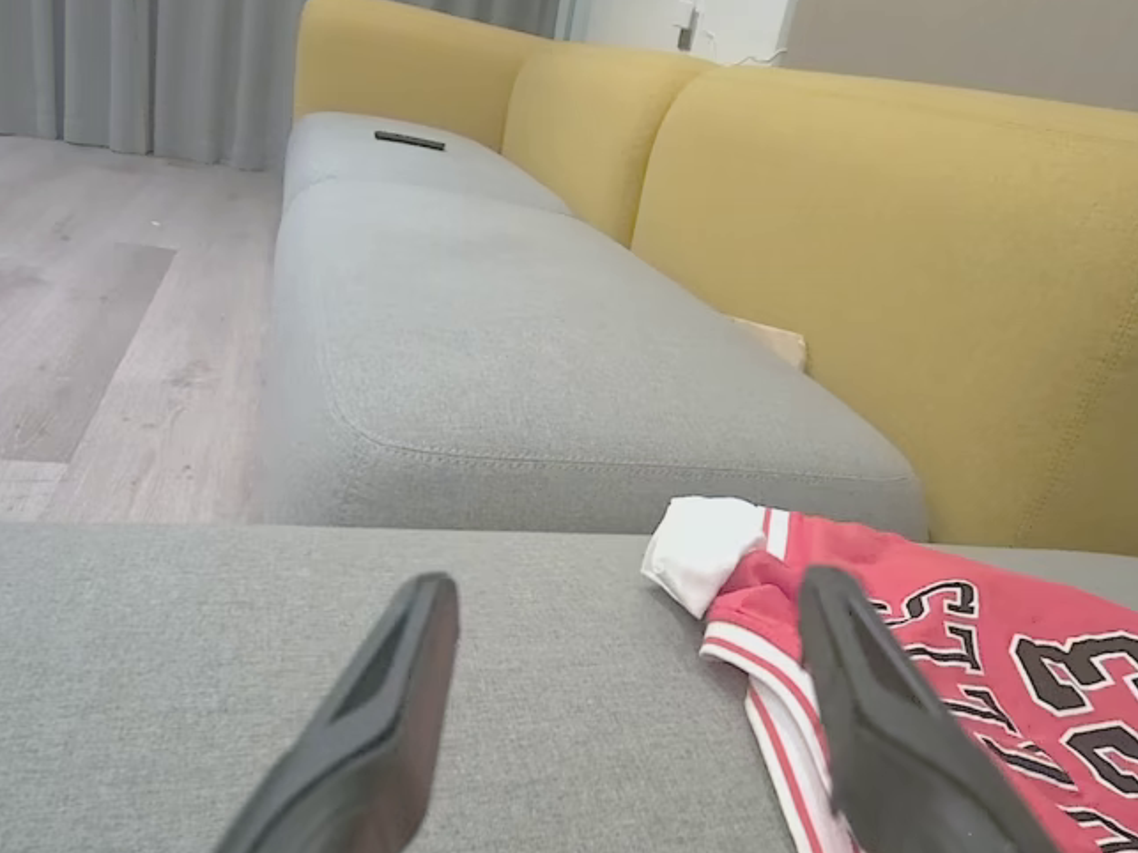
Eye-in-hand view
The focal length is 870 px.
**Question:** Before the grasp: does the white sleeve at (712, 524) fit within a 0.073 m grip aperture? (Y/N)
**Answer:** Y.

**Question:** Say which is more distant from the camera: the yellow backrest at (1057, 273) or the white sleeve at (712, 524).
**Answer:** The yellow backrest.

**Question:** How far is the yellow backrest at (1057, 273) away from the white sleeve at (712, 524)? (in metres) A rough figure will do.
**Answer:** 0.54 m.

